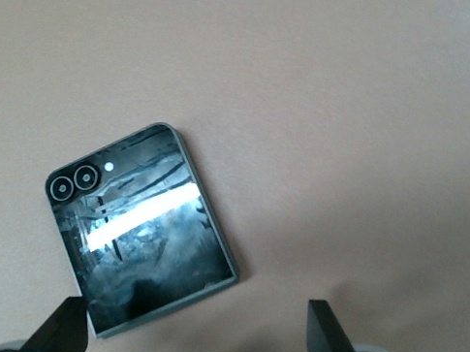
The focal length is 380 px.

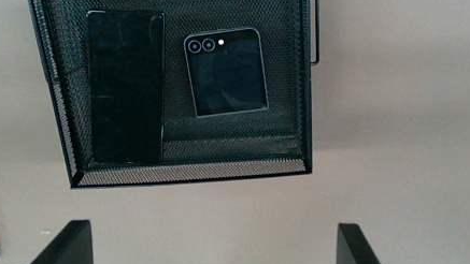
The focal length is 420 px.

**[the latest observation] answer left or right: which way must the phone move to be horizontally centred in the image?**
right

